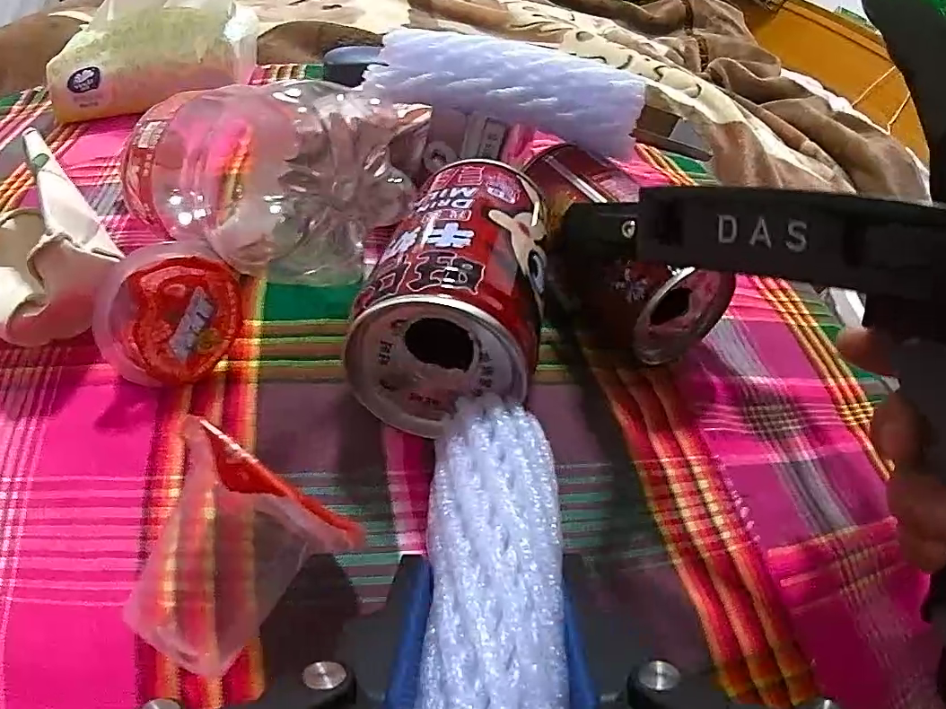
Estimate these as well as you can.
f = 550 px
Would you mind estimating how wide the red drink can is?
roughly 4.6 cm

